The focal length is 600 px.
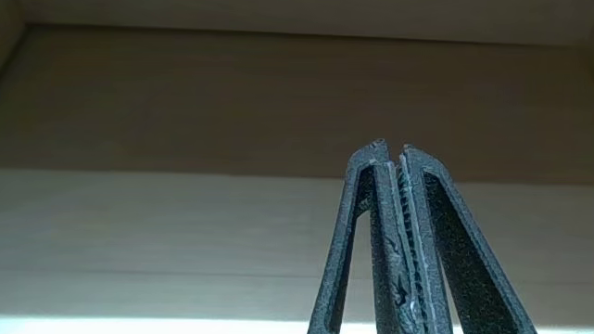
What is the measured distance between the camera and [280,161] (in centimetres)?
100.5

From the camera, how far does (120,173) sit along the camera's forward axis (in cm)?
99.3

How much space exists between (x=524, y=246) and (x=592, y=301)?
125 millimetres

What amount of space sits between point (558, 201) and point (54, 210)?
797 millimetres

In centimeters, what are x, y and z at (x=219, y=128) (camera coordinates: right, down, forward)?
(-13.3, -6.6, 105.6)

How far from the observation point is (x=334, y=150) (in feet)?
3.324

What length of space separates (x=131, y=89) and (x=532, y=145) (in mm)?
728

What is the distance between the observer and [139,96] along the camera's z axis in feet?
3.654

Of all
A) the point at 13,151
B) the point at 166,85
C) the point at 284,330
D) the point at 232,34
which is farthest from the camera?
the point at 232,34

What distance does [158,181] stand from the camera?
984 millimetres

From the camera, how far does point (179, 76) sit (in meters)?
1.147

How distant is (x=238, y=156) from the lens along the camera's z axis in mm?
1016

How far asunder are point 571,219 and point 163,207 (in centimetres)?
64.3

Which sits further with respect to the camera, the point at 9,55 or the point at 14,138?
the point at 9,55

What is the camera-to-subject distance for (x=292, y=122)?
1.063 metres

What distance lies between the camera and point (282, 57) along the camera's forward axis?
3.864 feet

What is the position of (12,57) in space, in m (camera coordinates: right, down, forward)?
(-0.535, -0.207, 1.185)

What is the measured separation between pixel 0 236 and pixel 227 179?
1.123 feet

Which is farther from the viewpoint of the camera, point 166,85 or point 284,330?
point 166,85

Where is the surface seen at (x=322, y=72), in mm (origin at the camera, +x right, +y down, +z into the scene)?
(51, -179, 1148)

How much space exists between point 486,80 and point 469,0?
6.25 inches

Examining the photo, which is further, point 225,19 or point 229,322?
point 225,19

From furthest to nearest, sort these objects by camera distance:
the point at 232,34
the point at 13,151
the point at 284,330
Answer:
the point at 232,34 → the point at 13,151 → the point at 284,330
